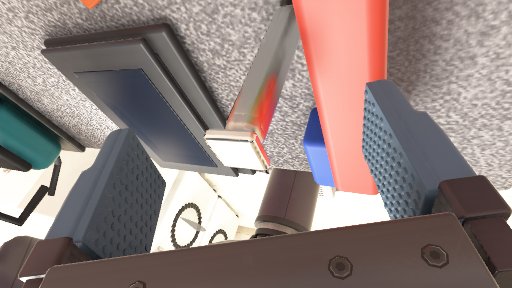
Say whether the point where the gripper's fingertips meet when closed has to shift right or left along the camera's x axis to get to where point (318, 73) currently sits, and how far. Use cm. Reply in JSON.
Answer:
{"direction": "right", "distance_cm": 3.5}

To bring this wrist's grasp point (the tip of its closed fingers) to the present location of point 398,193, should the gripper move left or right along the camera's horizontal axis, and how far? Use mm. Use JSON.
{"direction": "right", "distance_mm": 47}

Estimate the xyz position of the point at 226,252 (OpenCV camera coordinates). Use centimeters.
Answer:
(-0.7, 2.4, 6.6)

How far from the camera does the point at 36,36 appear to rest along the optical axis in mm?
345

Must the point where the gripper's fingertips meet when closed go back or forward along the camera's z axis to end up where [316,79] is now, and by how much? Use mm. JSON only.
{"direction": "forward", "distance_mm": 32}

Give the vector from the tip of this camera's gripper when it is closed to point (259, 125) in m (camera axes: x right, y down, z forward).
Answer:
(0.003, -0.008, 0.029)

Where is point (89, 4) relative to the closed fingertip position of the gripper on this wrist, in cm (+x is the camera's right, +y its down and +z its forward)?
(-14.7, -12.3, 13.6)

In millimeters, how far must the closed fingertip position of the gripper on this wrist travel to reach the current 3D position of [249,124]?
27

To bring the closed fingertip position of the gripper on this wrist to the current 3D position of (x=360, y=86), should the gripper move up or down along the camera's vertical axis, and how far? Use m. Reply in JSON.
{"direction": "up", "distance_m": 0.028}

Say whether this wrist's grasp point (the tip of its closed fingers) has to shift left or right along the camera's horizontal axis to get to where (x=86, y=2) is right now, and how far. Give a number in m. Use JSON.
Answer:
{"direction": "left", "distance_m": 0.149}

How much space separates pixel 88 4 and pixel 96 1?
0.45 inches

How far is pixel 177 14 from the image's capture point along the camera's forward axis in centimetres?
25.7

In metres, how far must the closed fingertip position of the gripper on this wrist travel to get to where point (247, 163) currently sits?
0.034

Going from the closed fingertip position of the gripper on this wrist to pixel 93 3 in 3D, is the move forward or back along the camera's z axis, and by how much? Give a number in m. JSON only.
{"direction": "forward", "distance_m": 0.134}

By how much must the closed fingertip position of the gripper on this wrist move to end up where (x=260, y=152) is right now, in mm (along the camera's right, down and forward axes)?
(4, 6, 22)

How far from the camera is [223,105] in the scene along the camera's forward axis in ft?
1.139

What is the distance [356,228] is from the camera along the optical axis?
0.210 feet

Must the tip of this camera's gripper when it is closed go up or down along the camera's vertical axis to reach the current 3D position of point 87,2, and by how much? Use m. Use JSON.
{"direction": "up", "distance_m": 0.124}
